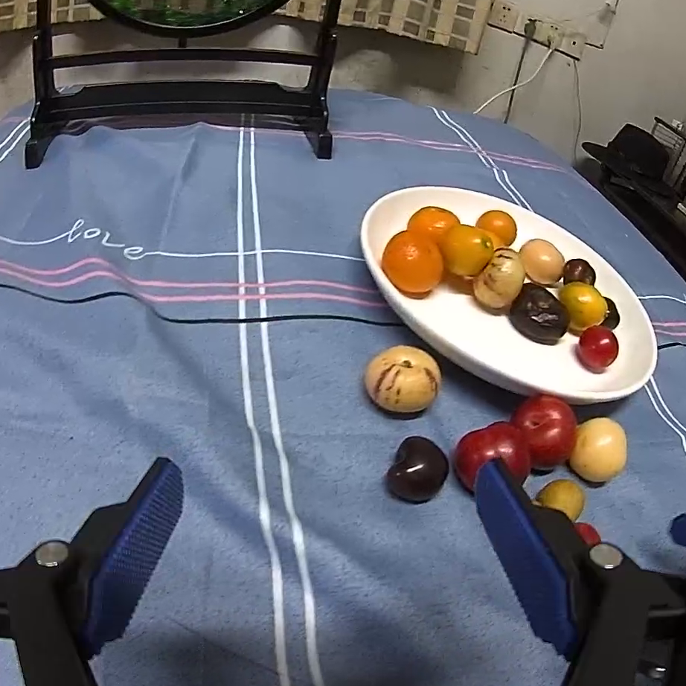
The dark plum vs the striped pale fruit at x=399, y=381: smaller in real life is the dark plum.
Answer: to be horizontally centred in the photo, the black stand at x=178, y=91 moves right.
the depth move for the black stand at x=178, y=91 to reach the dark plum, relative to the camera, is closer
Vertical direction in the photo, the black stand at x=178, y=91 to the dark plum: down.
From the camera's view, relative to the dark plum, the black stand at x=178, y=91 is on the left.
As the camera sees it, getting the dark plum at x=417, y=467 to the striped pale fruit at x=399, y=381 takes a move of 0.5 cm left, 3.9 cm up and 2.8 cm forward.
